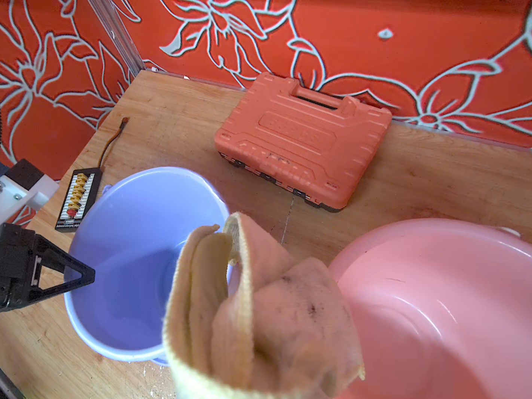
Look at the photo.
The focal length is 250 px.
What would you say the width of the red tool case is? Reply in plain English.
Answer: Around 10.5 inches, I'd say.
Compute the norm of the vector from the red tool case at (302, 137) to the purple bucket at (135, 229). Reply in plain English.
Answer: Roughly 12.5 inches in a straight line.
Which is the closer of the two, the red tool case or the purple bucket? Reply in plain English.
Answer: I'd say the purple bucket.
